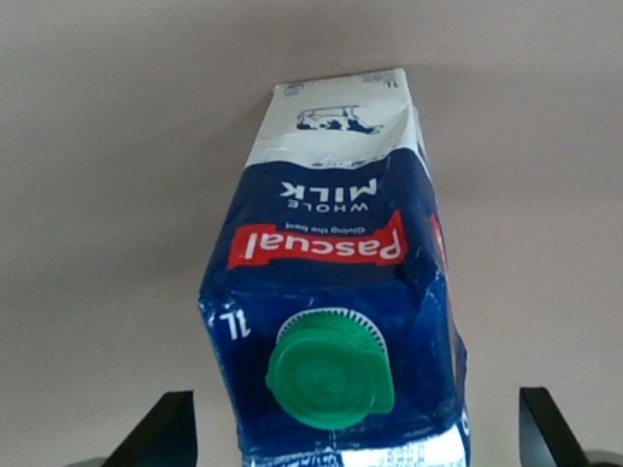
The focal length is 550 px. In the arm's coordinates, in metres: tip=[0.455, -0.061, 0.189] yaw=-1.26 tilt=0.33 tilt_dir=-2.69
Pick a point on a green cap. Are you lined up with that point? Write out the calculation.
Green cap: at (331, 378)
Going straight down, the gripper lands at: (357, 398)
Offset right in the picture ≈ -0.007 m
Offset up in the picture ≈ 0.018 m
Picture right, in the arm's axes = (cos(yaw), sin(yaw)) = (cos(-1.26), sin(-1.26)) = (0.306, -0.952)
Picture up, in the arm's axes = (-sin(yaw), cos(yaw)) = (0.952, 0.306)
Move = offset right · picture right + offset up · picture up = -0.007 · (0.306, -0.952) + 0.018 · (0.952, 0.306) = (0.015, 0.012) m
Goal = tip + move = (0.455, -0.061) + (0.015, 0.012) = (0.470, -0.049) m
Distance to move = √(0.015² + 0.012²) = 0.019 m
Lined up (within 0.02 m)? 0.019 < 0.02, so yes
